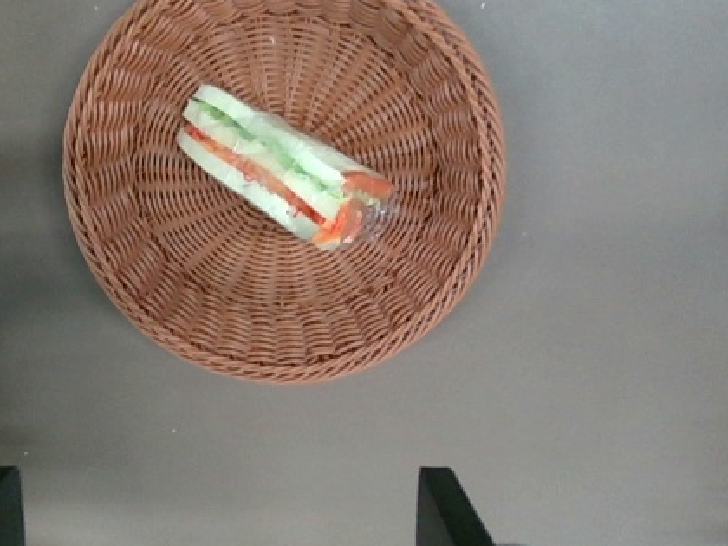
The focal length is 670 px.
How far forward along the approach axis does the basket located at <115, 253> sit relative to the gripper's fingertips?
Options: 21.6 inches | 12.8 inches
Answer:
12.8 inches
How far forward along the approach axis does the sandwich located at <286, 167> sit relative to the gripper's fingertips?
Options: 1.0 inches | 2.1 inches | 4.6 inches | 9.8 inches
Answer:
9.8 inches
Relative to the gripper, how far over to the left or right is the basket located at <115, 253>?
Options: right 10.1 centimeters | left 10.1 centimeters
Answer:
left 10.1 centimeters
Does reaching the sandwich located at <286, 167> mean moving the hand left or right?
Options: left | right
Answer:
right
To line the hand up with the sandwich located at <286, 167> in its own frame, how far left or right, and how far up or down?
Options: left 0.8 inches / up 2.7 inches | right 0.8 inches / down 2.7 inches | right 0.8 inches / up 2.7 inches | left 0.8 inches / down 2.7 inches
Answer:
right 0.8 inches / up 2.7 inches
